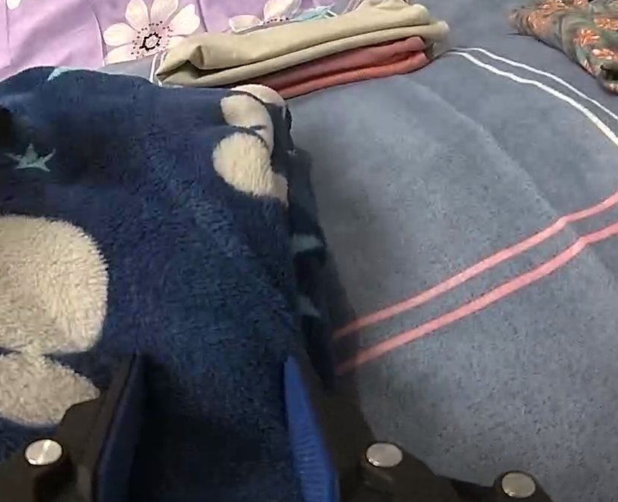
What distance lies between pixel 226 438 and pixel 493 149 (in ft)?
0.601

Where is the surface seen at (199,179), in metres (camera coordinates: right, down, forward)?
(-0.037, -0.024, 0.152)

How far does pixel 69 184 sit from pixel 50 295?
55 mm

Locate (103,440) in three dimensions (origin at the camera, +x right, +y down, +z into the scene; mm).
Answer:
(-38, 37, 76)

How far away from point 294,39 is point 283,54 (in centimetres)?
1.8

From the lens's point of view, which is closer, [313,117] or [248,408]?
[248,408]

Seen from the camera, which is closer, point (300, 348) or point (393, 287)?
point (300, 348)

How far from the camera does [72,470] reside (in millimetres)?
68

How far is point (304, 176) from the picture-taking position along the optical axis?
0.778 feet

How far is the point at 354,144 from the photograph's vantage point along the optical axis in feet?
0.852

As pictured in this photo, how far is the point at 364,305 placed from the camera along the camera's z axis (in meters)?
0.178

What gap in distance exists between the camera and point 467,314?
0.161 metres

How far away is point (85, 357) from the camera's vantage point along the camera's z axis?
11.1cm

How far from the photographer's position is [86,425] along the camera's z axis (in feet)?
0.261

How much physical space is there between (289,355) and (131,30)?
3.530 feet

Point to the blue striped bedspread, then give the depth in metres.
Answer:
(550, 241), 0.169 metres

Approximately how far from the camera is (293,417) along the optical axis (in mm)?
104

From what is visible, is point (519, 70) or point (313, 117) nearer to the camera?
point (519, 70)
